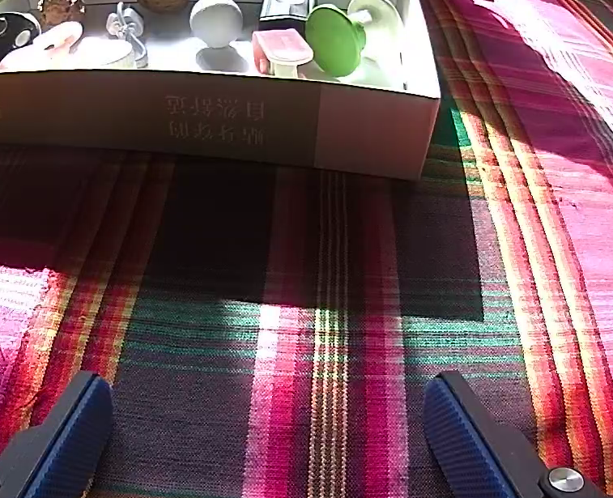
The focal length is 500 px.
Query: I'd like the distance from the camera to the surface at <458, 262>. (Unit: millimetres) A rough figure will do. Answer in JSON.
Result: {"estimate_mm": 152}
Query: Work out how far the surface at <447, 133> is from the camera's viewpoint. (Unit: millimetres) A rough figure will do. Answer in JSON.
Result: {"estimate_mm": 194}
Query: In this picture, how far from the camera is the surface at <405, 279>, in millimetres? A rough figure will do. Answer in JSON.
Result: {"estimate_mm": 147}
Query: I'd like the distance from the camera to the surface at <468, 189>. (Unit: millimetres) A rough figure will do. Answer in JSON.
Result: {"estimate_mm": 174}
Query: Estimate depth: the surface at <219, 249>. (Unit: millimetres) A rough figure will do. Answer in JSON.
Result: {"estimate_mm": 150}
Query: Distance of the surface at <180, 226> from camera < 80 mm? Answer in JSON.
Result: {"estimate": false}
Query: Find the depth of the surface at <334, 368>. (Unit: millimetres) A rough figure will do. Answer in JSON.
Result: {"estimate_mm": 127}
